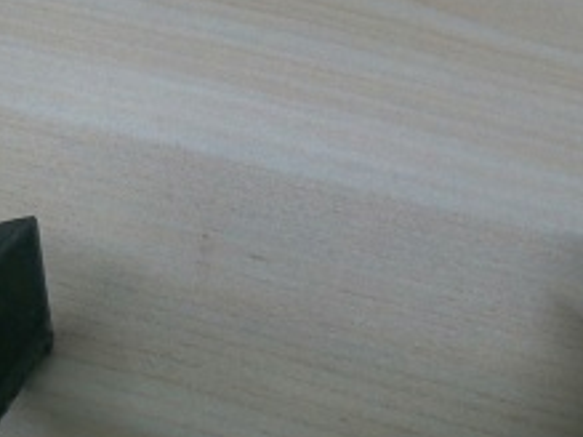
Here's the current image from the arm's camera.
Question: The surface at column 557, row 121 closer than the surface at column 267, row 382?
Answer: no

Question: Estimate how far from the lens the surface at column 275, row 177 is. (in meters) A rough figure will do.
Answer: 0.11 metres

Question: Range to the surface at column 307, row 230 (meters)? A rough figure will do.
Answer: 0.11 metres

